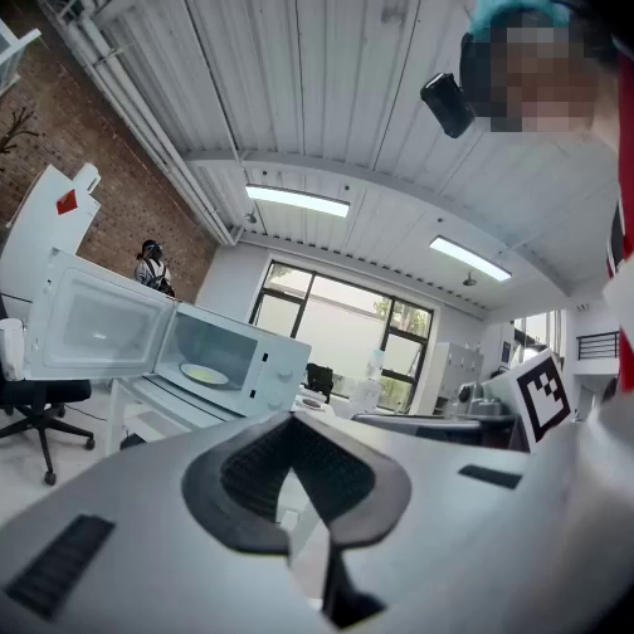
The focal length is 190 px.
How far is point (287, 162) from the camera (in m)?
1.539
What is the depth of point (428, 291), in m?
2.919
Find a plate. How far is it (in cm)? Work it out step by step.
Position in the image: (201, 374)
Endpoints: (180, 369), (227, 381)
Apparent size = √((227 - 180)² + (381 - 369)²) = 49 px
Real size ≈ 14.2 cm
Depth = focal length × real size / apparent size = 190 × 14.2 / 49 = 55.1 cm
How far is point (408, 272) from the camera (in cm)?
289.4
